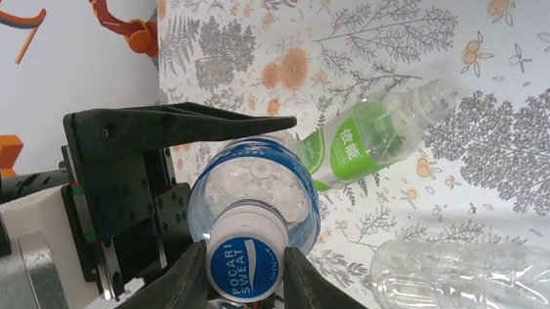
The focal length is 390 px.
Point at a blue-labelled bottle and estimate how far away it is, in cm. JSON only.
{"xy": [255, 189], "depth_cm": 16.6}
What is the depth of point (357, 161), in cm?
33.0
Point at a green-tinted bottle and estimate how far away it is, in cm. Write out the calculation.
Pixel: (368, 140)
Edges: (364, 99), (395, 162)
Size in pixels = sqrt((395 - 364)^2 + (162 - 99)^2) = 70 px
Actual size: about 5.9 cm
Distance = focal length * actual size / size in pixels = 390 * 5.9 / 70 = 32.9 cm
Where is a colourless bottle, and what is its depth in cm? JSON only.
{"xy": [471, 278], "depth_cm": 31.9}
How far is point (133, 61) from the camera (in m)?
0.751
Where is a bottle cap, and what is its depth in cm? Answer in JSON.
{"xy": [245, 271], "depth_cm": 13.8}
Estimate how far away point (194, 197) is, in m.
0.178
